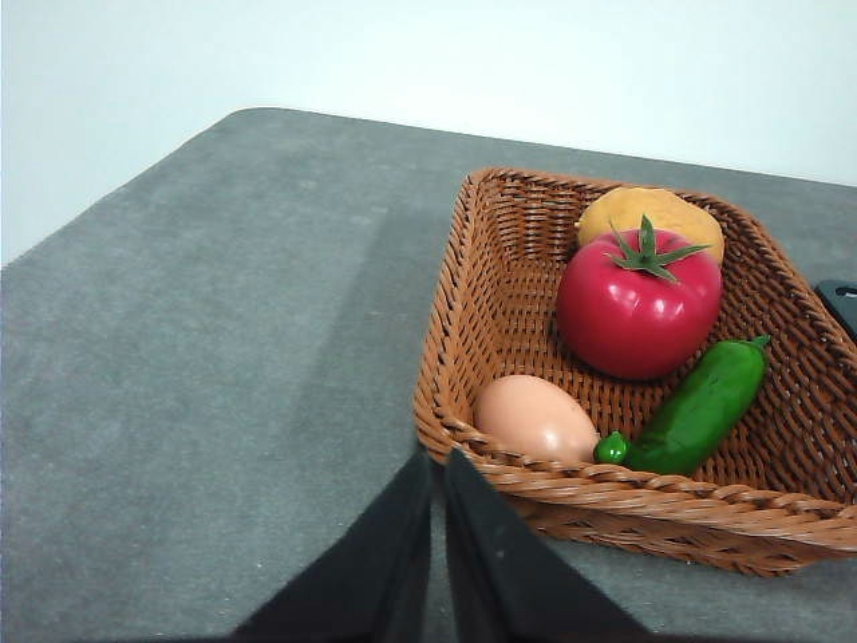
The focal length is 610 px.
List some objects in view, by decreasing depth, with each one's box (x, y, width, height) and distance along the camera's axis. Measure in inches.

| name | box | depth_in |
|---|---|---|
| yellow bread roll | [576, 188, 148, 76] | 14.9 |
| red tomato | [557, 230, 165, 149] | 11.6 |
| brown egg | [475, 375, 124, 88] | 9.7 |
| brown wicker basket | [414, 169, 443, 407] | 7.9 |

